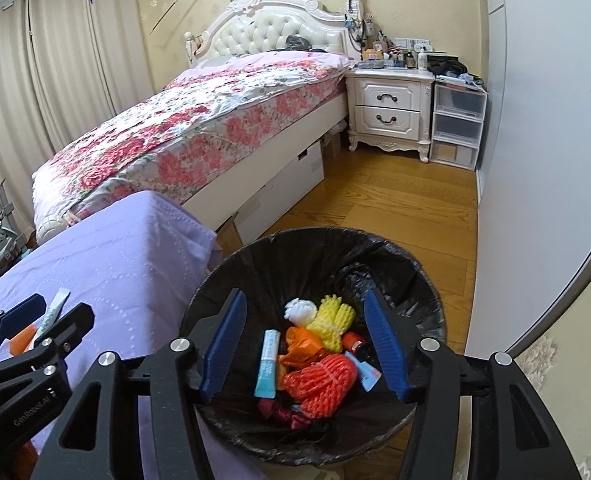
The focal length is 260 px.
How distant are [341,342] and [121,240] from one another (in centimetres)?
29.4

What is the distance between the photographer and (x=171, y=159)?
25.54 inches

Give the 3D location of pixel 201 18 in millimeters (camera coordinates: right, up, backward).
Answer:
(-1000, 2241, -1818)

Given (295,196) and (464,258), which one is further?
(295,196)

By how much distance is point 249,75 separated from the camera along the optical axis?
118.4 centimetres

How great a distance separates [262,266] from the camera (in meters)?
0.340

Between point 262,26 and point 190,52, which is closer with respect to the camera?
point 262,26

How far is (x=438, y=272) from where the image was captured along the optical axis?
0.884 metres

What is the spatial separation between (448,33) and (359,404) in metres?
1.974

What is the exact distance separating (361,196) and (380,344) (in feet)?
4.154

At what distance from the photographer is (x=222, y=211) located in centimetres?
89.9

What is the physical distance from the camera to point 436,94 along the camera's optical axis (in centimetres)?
116.2

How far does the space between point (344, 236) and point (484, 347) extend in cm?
50.3

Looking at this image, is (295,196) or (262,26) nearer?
(295,196)

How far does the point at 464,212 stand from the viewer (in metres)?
1.083

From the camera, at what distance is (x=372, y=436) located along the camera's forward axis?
0.154m

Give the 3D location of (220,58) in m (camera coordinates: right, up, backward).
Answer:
(-0.697, 1.612, -1.863)

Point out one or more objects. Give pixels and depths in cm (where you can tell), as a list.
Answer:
- black-lined trash bin [238, 269]: 32.3 cm
- teal tube [266, 362]: 29.9 cm
- white wardrobe [538, 124]
- white nightstand [390, 108]: 132.5 cm
- red bottle [355, 341]: 29.2 cm
